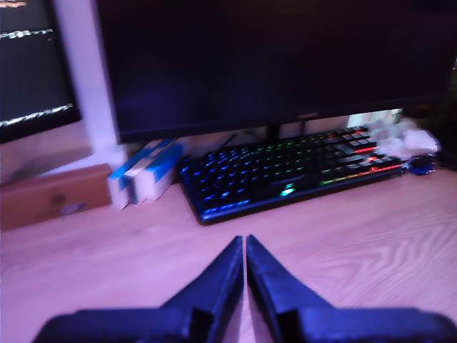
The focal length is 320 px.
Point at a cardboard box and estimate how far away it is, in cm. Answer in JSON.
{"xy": [33, 200], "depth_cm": 42.7}
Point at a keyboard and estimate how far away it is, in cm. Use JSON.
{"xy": [230, 182], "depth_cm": 46.2}
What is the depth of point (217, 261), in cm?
10.4
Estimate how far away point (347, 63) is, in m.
0.472
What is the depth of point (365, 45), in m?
0.466
